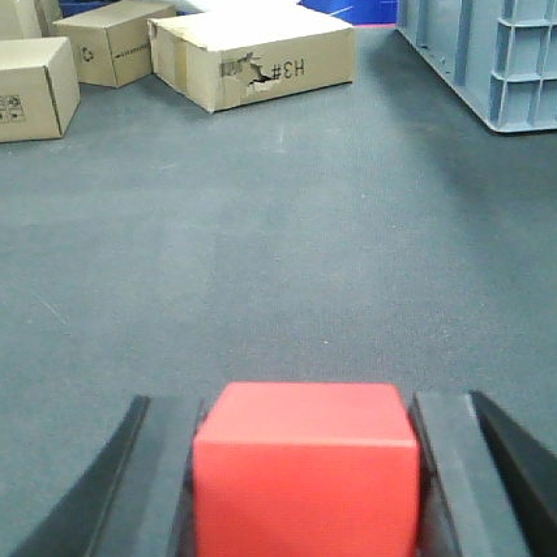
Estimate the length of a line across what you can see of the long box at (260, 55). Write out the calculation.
Actual size ≈ 32.3 cm
Endpoints: (155, 69), (354, 43)
Size in the image = sqrt((354 - 155)^2 + (69 - 43)^2) = 201 px
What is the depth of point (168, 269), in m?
0.581
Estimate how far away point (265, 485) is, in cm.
9.2
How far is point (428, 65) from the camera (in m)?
1.049
